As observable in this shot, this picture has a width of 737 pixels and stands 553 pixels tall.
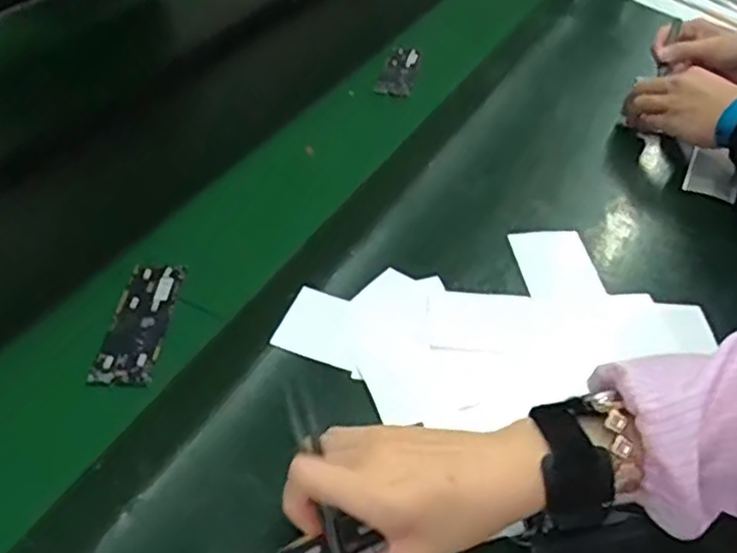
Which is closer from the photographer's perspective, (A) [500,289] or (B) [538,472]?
(B) [538,472]

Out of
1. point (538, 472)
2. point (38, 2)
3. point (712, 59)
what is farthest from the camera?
point (38, 2)

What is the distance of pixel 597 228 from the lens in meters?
0.607

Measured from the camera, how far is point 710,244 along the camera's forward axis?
58.1cm

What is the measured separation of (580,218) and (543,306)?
114 millimetres

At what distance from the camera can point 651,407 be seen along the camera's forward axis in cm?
33.4

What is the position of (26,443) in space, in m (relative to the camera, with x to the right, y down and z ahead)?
(-0.236, 0.115, 0.469)

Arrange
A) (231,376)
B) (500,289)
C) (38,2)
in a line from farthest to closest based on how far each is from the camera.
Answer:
(38,2) → (500,289) → (231,376)

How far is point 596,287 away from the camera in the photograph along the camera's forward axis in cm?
55.7

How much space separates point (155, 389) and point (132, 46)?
39.83 inches

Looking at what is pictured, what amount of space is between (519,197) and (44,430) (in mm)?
439

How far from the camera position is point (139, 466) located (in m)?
0.425

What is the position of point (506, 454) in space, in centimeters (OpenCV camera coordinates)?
(7.1, 9.2, 35.1)

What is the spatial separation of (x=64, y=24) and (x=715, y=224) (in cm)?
111.5

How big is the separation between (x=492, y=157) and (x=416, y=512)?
421 mm

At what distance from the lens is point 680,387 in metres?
0.343

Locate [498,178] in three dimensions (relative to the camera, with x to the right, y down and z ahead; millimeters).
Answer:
(125, -94, 652)

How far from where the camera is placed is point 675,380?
1.142 ft

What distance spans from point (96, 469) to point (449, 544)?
0.221 metres

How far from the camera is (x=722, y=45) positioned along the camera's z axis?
709mm

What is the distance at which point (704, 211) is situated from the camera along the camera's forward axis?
61.6 centimetres

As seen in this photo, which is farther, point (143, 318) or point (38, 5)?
point (38, 5)

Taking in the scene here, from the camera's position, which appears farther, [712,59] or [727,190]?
[712,59]
